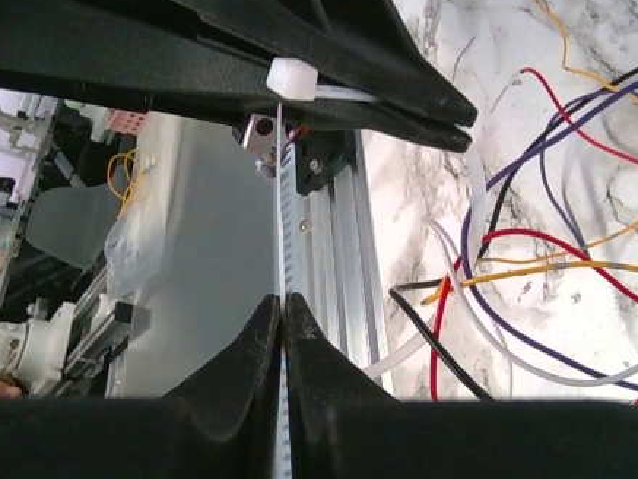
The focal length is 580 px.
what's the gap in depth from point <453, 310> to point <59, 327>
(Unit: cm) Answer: Point <59, 327> is 69.5 cm farther back.
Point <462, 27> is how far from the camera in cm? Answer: About 39.0 cm from the camera.
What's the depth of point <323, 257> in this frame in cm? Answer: Roughly 44.7 cm from the viewpoint.
